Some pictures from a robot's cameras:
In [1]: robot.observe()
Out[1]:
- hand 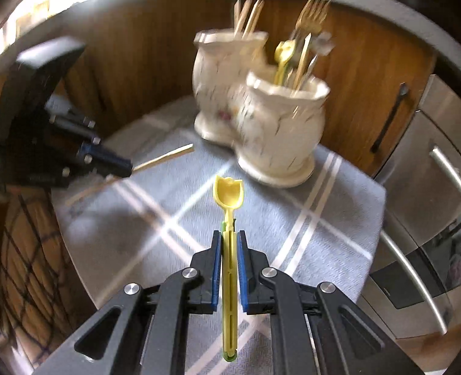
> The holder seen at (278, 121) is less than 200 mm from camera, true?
Yes.
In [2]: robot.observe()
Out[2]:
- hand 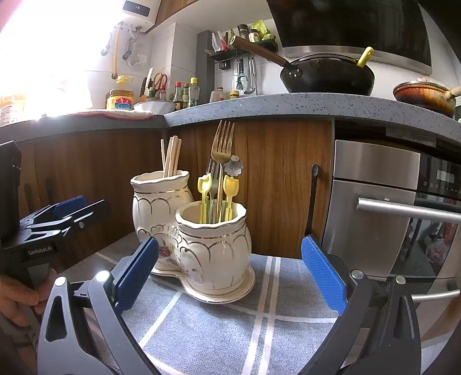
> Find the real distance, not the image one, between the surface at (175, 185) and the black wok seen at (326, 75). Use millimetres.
506 mm.
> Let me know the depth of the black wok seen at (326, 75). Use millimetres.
380 mm.
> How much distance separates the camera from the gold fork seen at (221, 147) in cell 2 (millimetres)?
243 mm.
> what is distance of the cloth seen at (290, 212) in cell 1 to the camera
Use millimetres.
205 mm.
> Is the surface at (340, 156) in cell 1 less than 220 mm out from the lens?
No.
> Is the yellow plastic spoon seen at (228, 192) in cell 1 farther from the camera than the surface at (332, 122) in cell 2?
No.
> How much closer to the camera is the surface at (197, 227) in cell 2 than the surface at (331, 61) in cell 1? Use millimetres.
94 mm.
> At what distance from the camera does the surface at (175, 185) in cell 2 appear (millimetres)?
212 mm.
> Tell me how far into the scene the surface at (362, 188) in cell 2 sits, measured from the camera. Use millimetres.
275 mm.
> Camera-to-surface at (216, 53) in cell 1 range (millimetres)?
159 mm.
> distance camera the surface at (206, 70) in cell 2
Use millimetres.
940 mm.
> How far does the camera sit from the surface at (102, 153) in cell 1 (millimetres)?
152 mm.
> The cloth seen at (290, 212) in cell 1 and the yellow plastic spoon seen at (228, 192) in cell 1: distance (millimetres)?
98 mm.
